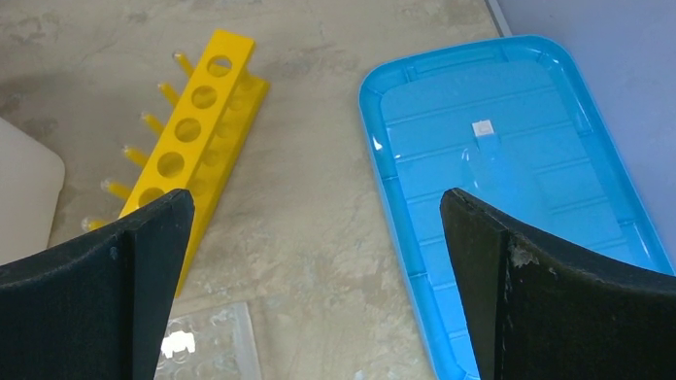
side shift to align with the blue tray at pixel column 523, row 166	right by 8.1 inches
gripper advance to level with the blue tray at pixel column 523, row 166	6.7 inches
